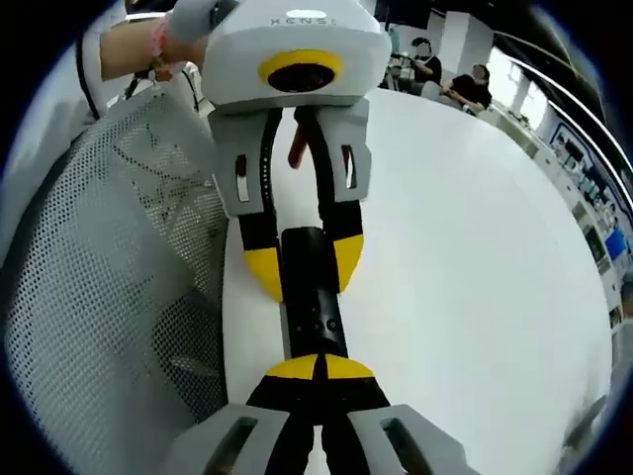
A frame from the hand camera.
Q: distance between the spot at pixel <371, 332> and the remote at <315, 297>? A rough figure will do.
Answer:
52 mm
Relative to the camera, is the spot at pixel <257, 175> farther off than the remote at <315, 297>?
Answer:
nope
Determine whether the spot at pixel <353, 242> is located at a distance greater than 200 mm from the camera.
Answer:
nope
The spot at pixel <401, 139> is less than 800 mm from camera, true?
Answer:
yep
